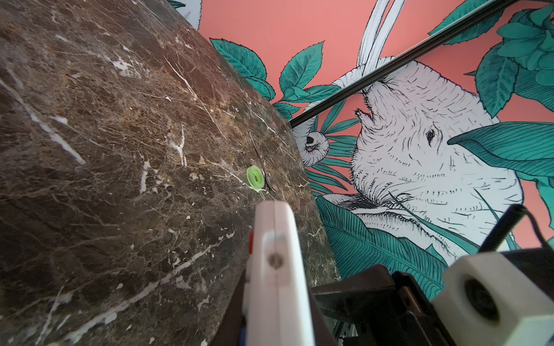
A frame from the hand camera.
In the real scene, the point at (x=500, y=199) and the point at (x=436, y=137) are separated by 0.245 metres, point to point.
Checking the point at (x=436, y=137) against the point at (x=490, y=252), the farther from the camera turns out to be the point at (x=436, y=137).
Relative to the camera, the point at (x=484, y=53) sits at a depth of 0.683 metres.
In this image, the depth of the point at (x=163, y=228) is roughly 0.220 metres.
Seen from the camera, the point at (x=498, y=290) lies at a depth of 0.093 metres.
